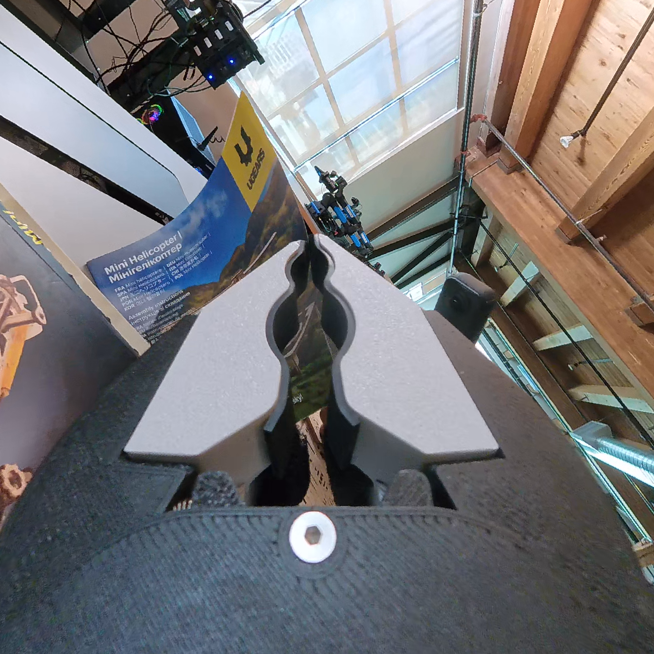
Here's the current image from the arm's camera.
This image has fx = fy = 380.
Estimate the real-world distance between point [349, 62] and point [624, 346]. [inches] 171.9 inches
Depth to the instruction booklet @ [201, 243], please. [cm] 19.5 centimeters
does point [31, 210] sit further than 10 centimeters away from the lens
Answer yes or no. Yes
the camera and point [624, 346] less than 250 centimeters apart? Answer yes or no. No
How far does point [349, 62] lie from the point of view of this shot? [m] 3.051 meters
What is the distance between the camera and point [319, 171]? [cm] 251.9 centimeters
